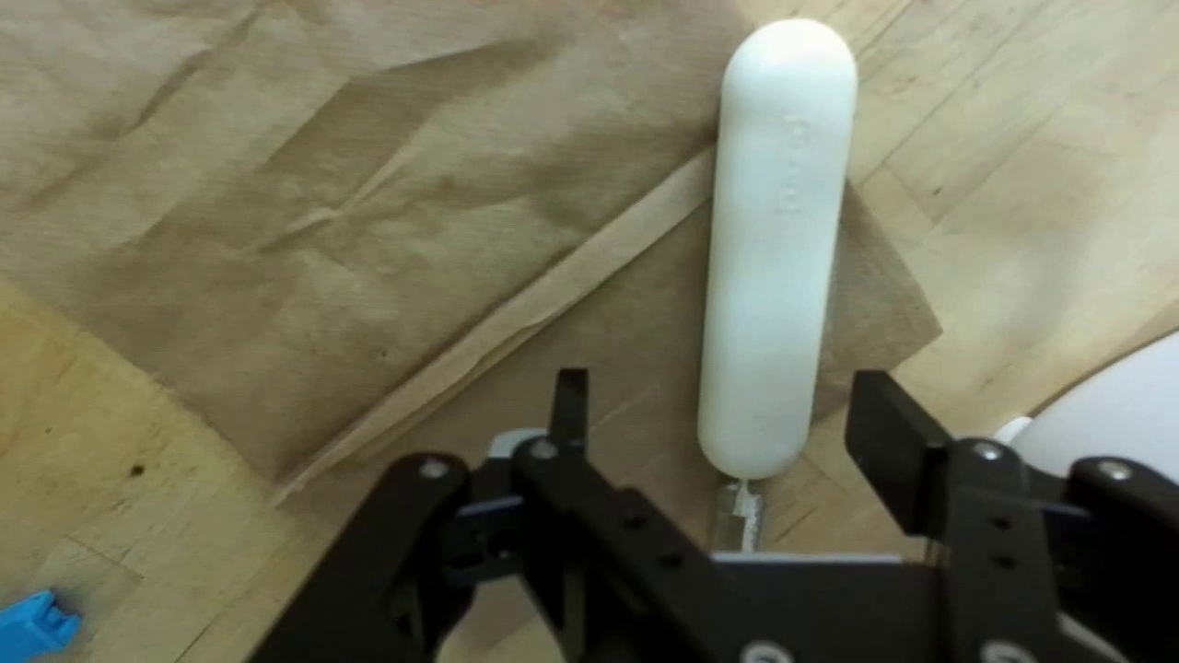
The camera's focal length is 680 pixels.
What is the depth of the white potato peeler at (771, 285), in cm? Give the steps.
Actual size ≈ 2.9 cm
Edges: (707, 280), (830, 291)
Apparent size = sqrt((830 - 707)^2 + (291 - 280)^2) = 123 px
Depth = focal length * actual size / apparent size = 680 * 2.9 / 123 = 16.0 cm
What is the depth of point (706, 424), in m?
0.18
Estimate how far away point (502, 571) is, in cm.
11.8
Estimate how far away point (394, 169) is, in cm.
15.6
